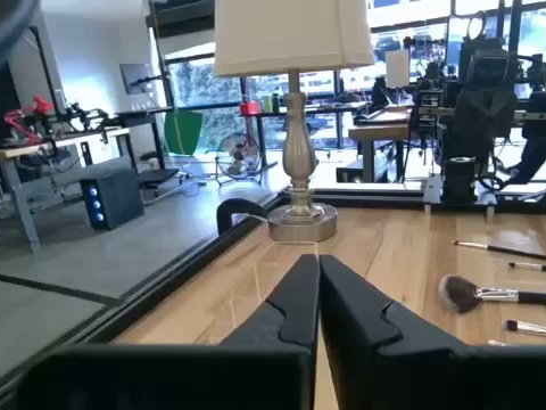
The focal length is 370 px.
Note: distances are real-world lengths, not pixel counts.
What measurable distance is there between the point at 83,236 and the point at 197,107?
251.8 cm

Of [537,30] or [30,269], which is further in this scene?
[537,30]

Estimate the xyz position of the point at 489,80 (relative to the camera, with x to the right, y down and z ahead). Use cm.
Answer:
(31.0, -17.8, 51.4)

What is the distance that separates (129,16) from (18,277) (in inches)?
150.71

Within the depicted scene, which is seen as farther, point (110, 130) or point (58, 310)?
point (110, 130)

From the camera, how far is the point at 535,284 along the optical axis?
43.2 cm

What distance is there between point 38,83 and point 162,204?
188.6cm

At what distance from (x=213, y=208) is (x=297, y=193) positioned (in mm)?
3166

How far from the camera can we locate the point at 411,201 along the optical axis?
2.374 feet

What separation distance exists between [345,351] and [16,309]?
2.756 m

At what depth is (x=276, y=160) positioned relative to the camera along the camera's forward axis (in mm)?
5236

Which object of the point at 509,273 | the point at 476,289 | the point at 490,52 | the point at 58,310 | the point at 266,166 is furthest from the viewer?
the point at 266,166

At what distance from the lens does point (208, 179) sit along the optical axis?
4826 mm

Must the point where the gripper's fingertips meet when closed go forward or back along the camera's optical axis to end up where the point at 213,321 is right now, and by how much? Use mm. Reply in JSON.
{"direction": "forward", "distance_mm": 332}

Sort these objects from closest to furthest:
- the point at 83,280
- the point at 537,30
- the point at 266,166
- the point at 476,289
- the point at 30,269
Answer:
the point at 476,289 → the point at 83,280 → the point at 30,269 → the point at 537,30 → the point at 266,166

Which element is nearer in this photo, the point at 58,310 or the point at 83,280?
the point at 58,310

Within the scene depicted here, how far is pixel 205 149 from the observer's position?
17.164ft

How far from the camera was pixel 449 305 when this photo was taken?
40.7 cm

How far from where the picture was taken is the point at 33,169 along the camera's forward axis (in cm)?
348.6

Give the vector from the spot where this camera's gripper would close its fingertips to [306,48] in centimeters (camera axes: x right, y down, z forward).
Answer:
(3.0, -22.3, 36.8)

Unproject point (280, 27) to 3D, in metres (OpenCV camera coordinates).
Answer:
(0.010, -0.231, 0.481)

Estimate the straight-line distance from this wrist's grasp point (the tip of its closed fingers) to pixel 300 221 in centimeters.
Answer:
53.1

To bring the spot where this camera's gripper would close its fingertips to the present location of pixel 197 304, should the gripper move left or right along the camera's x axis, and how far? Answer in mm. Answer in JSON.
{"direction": "left", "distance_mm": 112}

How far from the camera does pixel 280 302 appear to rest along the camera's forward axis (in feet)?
0.243

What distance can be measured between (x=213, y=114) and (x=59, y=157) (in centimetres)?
209.0

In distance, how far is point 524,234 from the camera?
0.561 m

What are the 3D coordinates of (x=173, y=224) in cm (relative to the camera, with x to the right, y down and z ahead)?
(-91.4, 18.3, 342.1)
